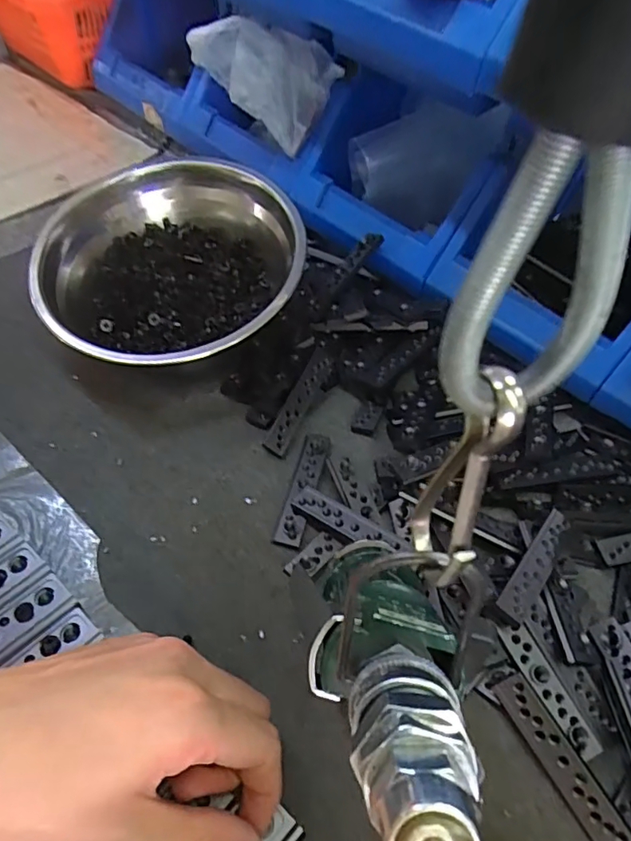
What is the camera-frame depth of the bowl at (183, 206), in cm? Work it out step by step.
Edge pixels: (29, 263), (304, 263)
Actual size across the view ≈ 20.7 cm
Size in pixels = 304 - 29 = 275 px
Focal length ≈ 540 px
Depth = focal length * actual size / size in pixels = 540 * 20.7 / 275 = 40.6 cm
